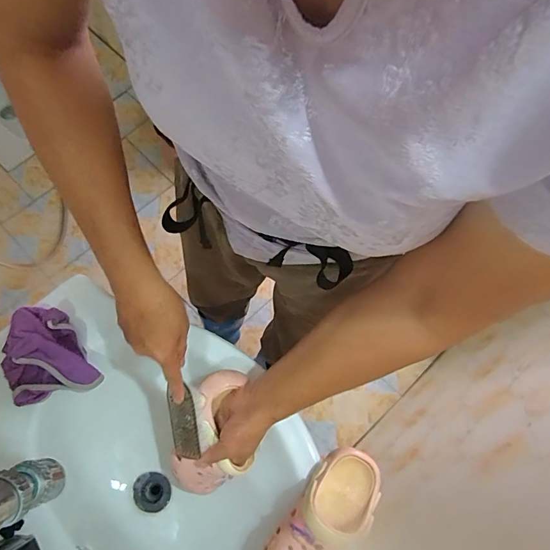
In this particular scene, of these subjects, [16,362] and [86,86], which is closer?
[86,86]

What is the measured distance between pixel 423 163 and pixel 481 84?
3.6 centimetres

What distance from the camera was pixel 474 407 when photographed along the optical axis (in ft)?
2.753

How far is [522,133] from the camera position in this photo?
18.6 centimetres

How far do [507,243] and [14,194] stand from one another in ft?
5.699

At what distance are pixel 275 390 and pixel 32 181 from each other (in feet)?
5.137

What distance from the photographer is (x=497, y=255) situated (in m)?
0.261

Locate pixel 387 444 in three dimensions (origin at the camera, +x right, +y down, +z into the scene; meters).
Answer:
(0.283, 0.442, 1.024)

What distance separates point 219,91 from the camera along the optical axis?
9.58 inches

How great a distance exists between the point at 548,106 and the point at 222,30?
0.442ft

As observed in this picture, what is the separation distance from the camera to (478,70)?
176 millimetres

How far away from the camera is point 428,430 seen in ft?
3.005

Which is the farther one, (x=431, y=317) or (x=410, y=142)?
(x=431, y=317)

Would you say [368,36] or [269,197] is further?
[269,197]

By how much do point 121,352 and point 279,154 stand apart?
1.344 ft

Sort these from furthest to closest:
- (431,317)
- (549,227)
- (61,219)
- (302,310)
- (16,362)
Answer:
1. (61,219)
2. (302,310)
3. (16,362)
4. (431,317)
5. (549,227)

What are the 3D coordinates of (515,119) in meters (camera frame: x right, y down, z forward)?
(0.090, -0.056, 0.185)

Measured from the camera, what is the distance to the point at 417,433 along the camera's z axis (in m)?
0.942

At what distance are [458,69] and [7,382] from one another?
0.561m

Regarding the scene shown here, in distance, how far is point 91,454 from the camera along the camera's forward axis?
0.540 m

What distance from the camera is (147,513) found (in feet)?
1.770

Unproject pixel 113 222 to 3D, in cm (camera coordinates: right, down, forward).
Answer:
(-15.1, -4.6, 36.7)

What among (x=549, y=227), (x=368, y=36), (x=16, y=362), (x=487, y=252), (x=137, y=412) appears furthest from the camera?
(x=137, y=412)
